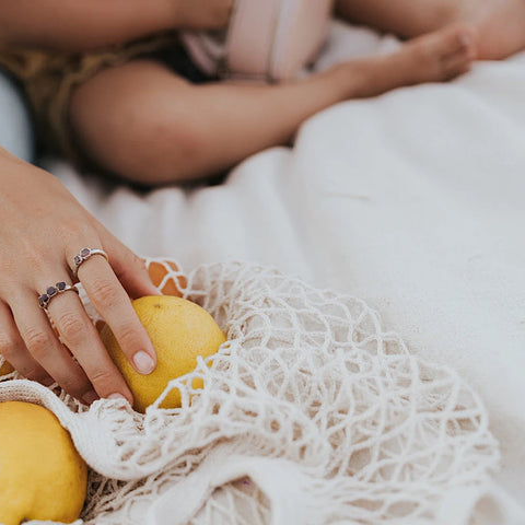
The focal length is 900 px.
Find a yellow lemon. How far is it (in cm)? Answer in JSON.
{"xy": [16, 467], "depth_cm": 40.4}
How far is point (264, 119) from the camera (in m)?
0.67
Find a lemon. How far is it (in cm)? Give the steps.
Position in the image: (170, 346)
Edges: (133, 407), (196, 303)
Apparent span = √((196 − 133)² + (407 − 303)²) = 122 px
True span ≈ 6.2 cm
Distance = focal length × true span ÷ apparent span = 900 × 6.2 ÷ 122 = 45.7 cm
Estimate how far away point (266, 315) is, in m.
0.47
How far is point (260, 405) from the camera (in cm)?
40.7
